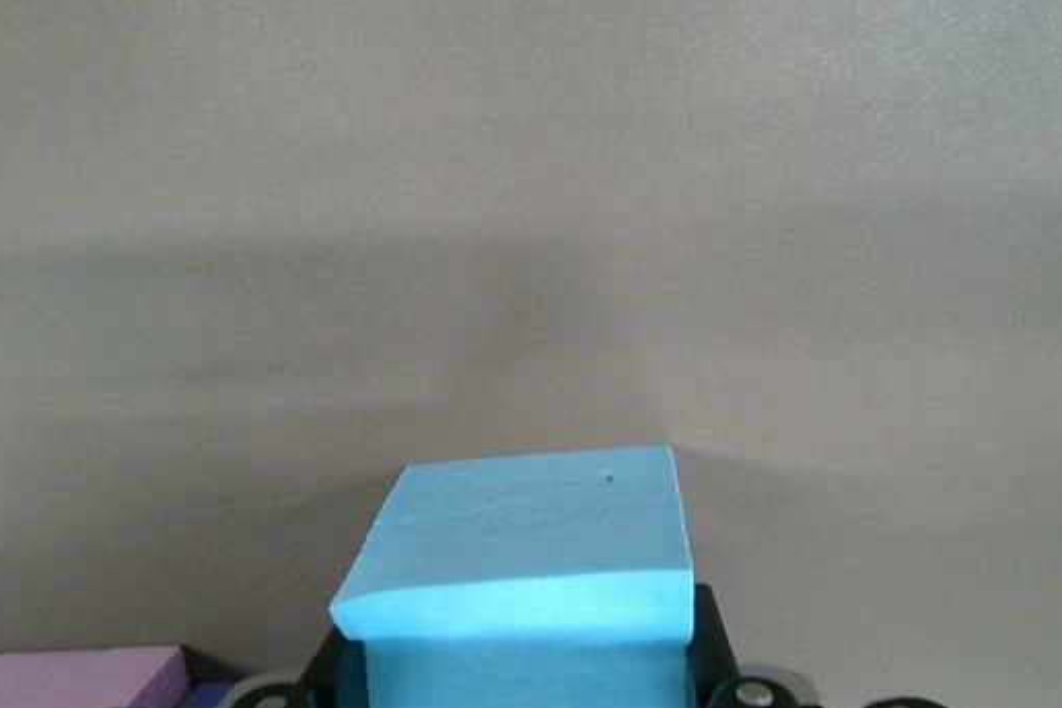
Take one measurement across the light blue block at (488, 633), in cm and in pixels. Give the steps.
Real size ≈ 5.6 cm
Edge pixels: (344, 633), (690, 633)
Size in pixels = 690 - 344 = 346 px
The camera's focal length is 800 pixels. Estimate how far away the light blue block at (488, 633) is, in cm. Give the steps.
Distance from the camera = focal length · real size / size in pixels = 800 · 5.6 / 346 = 12.9 cm
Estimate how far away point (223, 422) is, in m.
0.184
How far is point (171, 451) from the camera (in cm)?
18.7
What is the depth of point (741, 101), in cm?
16.4
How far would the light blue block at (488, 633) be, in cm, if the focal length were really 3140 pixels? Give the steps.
Distance from the camera = focal length · real size / size in pixels = 3140 · 5.6 / 346 = 50.8 cm
